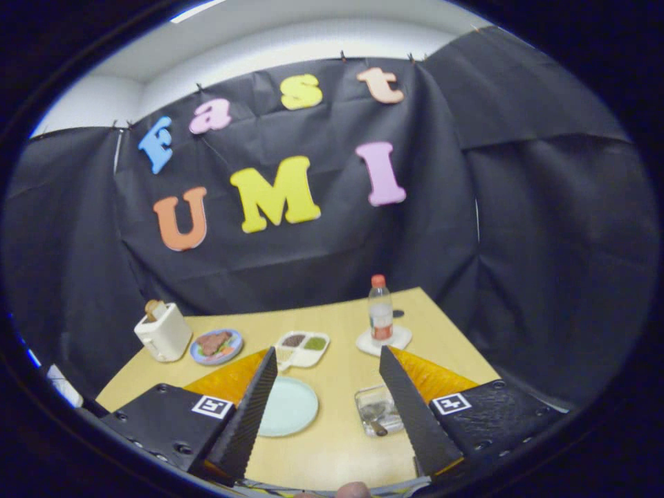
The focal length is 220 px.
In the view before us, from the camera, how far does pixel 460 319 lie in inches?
37.85

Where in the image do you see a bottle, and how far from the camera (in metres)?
(380, 311), 0.504 metres

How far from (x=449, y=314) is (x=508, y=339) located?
0.364m

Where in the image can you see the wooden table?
[334, 449]

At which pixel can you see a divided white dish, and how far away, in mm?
[301, 348], 567 mm

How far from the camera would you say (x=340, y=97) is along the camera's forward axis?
83.6 cm

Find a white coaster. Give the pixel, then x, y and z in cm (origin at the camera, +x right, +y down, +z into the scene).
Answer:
(399, 339), at (18.3, 27.9, 53.8)

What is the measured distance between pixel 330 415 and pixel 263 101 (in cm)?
135.6

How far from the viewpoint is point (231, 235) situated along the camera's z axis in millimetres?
914

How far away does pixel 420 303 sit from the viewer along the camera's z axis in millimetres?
713

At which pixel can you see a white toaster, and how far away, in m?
(163, 332), 0.489 m

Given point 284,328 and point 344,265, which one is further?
point 344,265

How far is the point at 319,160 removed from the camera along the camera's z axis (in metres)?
0.894

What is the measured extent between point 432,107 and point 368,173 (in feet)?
1.853

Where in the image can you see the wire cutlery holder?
(375, 409)

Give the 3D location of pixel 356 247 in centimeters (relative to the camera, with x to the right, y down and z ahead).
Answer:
(10.5, -0.5, 95.0)

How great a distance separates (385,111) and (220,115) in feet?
2.667

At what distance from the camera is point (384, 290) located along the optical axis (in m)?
0.504

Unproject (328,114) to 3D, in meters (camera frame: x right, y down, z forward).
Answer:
(-0.015, -0.721, 0.859)

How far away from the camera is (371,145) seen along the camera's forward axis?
0.882m

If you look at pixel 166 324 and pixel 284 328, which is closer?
pixel 166 324

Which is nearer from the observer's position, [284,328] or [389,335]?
[389,335]

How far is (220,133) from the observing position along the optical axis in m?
0.828
